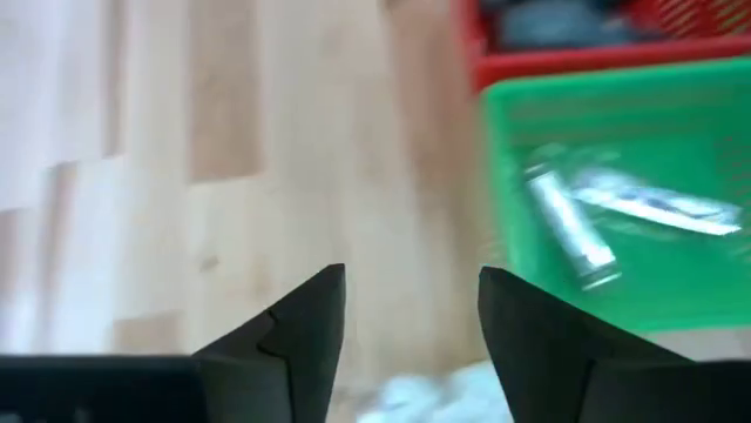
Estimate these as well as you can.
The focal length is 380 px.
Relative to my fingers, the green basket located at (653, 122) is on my right.
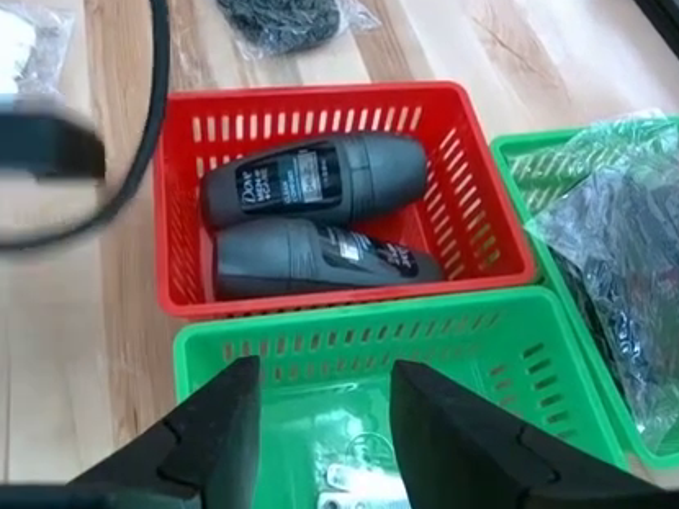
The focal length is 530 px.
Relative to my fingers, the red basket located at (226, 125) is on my left.
